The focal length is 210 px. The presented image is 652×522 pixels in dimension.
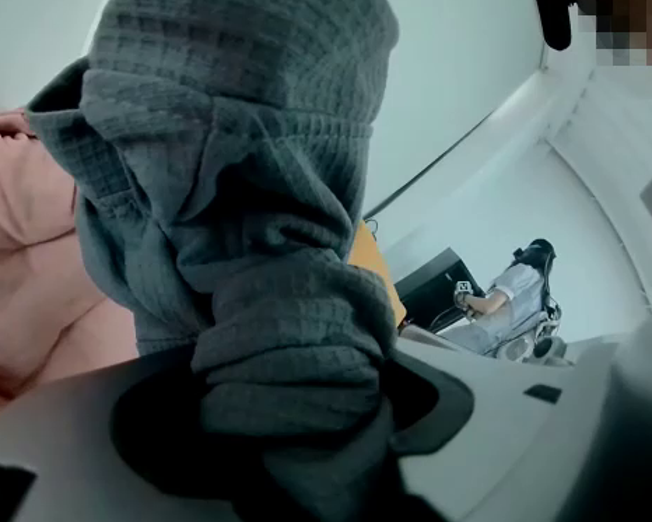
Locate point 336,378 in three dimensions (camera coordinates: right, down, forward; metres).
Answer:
(0.005, 0.044, 0.076)

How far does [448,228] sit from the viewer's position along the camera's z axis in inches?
71.27

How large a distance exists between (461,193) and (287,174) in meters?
1.718

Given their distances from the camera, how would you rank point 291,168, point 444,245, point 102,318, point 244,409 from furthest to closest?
point 444,245 → point 102,318 → point 291,168 → point 244,409

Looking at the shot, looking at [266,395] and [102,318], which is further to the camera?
[102,318]

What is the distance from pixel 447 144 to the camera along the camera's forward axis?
4.062 ft

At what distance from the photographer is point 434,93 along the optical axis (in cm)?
76.5

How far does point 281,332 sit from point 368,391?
4.4cm

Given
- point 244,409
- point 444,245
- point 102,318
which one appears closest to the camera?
point 244,409

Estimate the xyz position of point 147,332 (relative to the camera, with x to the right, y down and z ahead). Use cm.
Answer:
(-9.9, 4.4, 9.2)

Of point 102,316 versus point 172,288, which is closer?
point 172,288

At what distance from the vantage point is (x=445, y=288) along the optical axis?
169.8cm

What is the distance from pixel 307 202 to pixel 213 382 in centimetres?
8.7

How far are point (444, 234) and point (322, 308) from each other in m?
2.094

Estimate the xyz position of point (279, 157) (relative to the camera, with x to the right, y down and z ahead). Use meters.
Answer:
(-0.019, -0.045, 0.082)

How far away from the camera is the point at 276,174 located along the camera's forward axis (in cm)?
8.4

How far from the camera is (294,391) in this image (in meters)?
0.070

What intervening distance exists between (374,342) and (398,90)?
947mm

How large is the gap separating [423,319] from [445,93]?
5.517 feet

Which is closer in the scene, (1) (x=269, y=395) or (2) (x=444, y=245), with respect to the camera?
(1) (x=269, y=395)

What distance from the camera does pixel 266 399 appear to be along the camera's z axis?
67mm

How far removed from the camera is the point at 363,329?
0.295 feet

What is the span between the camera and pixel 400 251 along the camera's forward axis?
1835 mm
